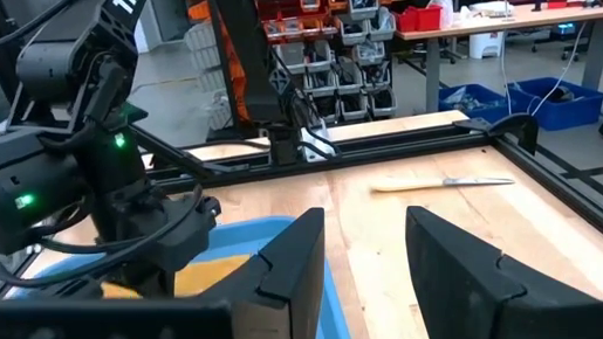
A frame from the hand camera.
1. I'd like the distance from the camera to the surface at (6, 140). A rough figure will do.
Estimated at 0.27 metres.
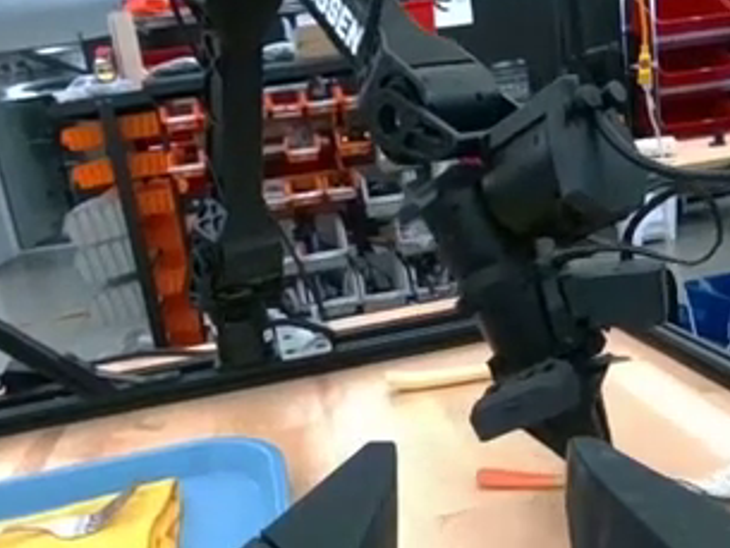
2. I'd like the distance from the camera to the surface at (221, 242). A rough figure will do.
Estimated at 0.70 metres.
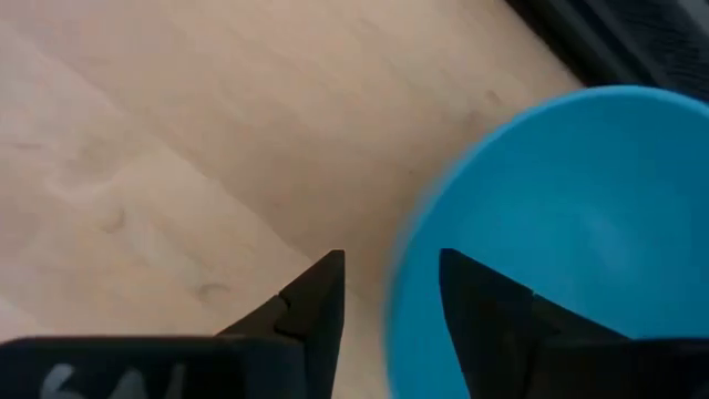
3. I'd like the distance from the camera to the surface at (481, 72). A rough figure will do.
Estimated at 0.16 metres.
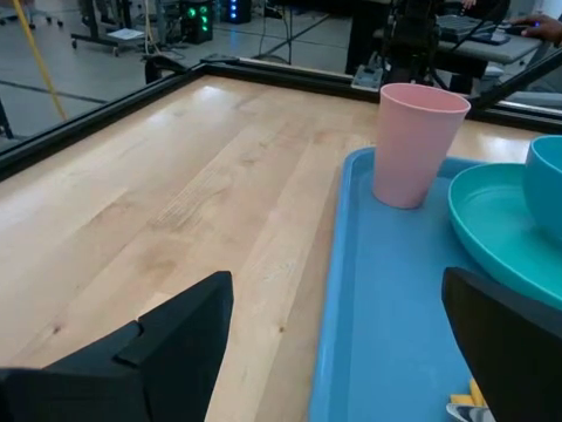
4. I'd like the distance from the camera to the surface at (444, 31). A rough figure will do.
Estimated at 0.95 metres.
